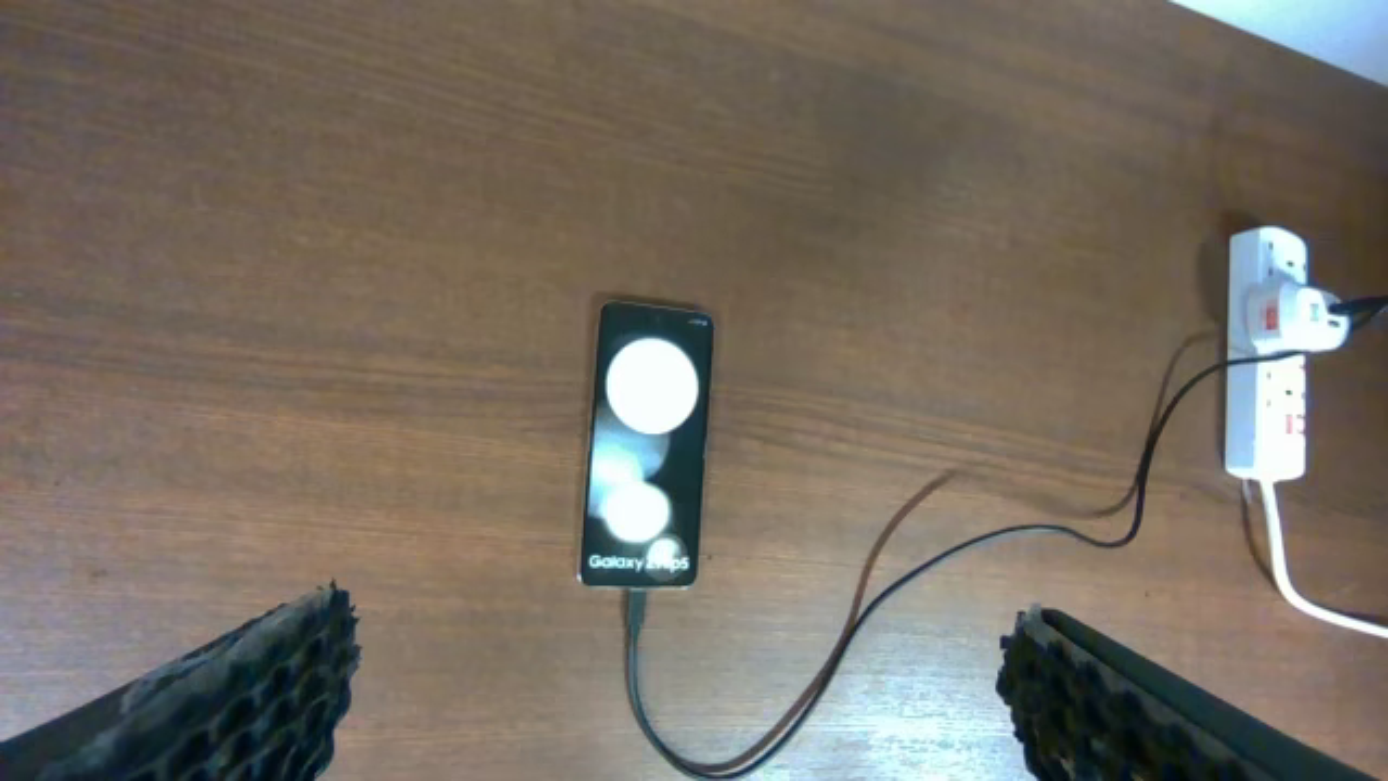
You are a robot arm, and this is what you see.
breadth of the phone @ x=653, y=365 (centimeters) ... 7
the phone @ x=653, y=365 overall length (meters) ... 0.16
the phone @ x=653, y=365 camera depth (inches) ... 17
